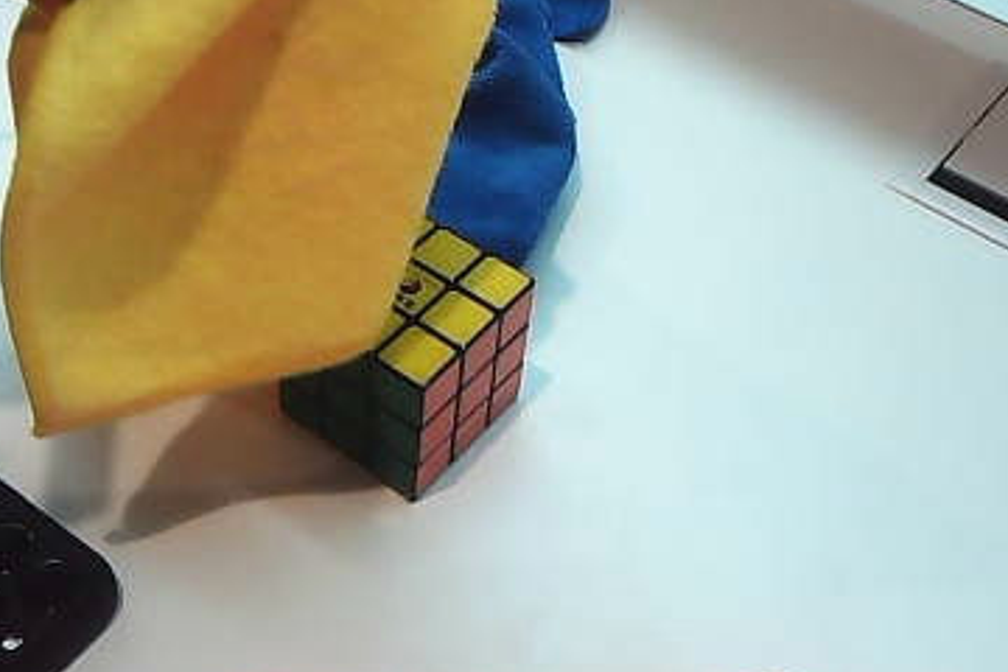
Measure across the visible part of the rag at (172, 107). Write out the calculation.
Actual span: about 10.7 cm
Opposite edges: (8, 66), (435, 173)
Apparent span = sqrt((435 - 8)^2 + (173 - 66)^2) = 440 px
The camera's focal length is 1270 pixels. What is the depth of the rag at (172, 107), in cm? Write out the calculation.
Depth = focal length * actual span / apparent span = 1270 * 10.7 / 440 = 30.9 cm
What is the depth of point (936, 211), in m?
0.523
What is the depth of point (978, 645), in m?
0.386
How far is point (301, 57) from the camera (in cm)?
31.8
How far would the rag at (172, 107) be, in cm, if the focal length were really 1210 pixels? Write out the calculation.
Depth = focal length * actual span / apparent span = 1210 * 10.7 / 440 = 29.4 cm
